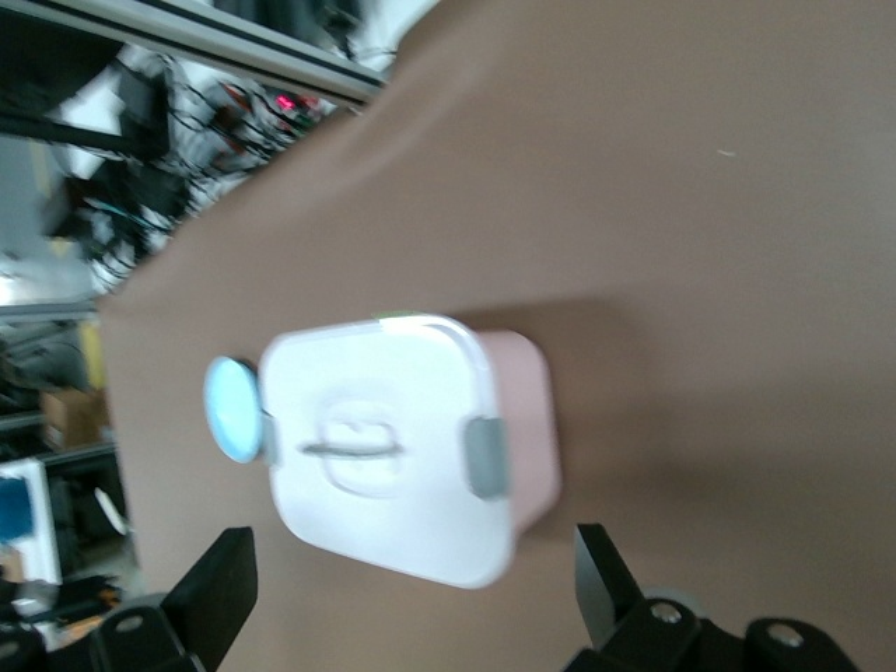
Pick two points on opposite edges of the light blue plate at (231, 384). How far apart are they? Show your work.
Real size ≈ 18.2 cm
Edges: (230, 359), (236, 461)
Size in the image = √((236 - 230)² + (461 - 359)²) = 102 px
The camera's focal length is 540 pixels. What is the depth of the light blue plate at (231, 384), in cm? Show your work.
Distance = focal length × real size / size in the image = 540 × 18.2 / 102 = 96.4 cm
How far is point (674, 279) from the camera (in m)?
0.47
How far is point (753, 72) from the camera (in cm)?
41.9
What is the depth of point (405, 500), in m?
0.49
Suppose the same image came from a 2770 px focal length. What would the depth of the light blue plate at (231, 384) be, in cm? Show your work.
Distance = focal length × real size / size in the image = 2770 × 18.2 / 102 = 494.3 cm
